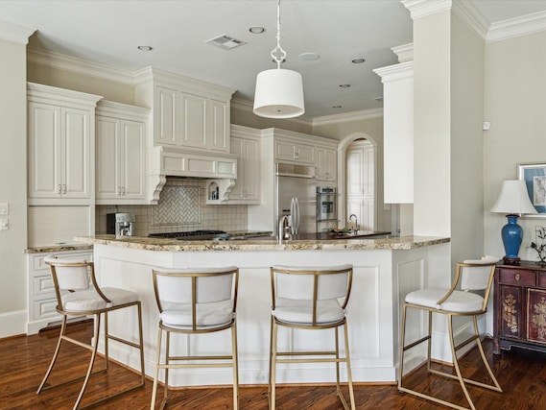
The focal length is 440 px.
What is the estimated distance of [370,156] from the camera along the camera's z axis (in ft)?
27.9

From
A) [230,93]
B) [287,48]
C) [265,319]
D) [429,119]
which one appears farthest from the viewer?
[230,93]

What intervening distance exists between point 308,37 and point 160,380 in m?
3.35

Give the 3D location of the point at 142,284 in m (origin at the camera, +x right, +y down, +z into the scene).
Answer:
(-0.95, 0.58, 3.17)

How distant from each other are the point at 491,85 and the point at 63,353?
4.51 meters

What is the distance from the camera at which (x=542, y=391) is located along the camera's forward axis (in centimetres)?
294

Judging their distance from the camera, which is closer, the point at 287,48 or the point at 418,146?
the point at 418,146

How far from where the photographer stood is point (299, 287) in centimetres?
243

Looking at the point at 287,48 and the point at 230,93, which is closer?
the point at 287,48

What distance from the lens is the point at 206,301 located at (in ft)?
7.87

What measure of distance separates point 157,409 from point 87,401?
477 mm

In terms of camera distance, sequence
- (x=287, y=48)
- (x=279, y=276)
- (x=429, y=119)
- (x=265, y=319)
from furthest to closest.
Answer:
(x=287, y=48), (x=429, y=119), (x=265, y=319), (x=279, y=276)

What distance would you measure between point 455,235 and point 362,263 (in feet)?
3.49

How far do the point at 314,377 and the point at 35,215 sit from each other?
10.4 ft

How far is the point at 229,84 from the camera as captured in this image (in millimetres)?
5923

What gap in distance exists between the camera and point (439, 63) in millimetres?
3599

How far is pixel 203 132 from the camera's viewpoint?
575 centimetres

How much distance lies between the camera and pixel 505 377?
10.3ft

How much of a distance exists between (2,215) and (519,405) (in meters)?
4.42

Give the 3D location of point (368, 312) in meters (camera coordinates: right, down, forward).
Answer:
(0.67, 0.75, 3.07)

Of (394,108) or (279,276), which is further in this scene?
(394,108)

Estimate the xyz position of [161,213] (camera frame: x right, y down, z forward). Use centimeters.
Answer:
(-147, 11, 577)

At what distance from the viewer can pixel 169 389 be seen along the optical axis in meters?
2.89
